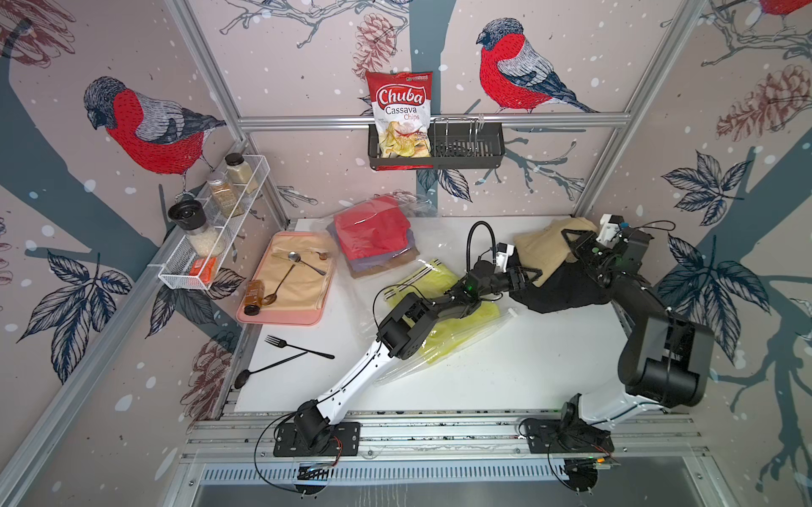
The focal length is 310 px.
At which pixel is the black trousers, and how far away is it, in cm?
(569, 287), 95.6 cm
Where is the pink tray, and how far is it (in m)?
(292, 285), 1.033 m
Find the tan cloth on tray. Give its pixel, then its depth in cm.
(297, 269), 107.8 cm
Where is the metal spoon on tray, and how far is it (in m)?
(297, 258), 1.095 m
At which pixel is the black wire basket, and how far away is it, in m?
(457, 143), 1.094 m
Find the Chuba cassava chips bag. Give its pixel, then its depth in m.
(402, 113), 0.838 m
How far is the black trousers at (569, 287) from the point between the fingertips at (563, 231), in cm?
19.0
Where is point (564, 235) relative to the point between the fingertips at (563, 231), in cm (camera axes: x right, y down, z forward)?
-0.7, 1.3, -2.1
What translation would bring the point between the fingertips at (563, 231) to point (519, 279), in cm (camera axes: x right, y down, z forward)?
-13.2, 13.7, -1.8
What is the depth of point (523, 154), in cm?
109.3
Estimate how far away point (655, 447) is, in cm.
73.2
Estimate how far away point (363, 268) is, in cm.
98.8
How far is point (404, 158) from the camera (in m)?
0.89
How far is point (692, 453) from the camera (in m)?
0.72
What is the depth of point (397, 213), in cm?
110.0
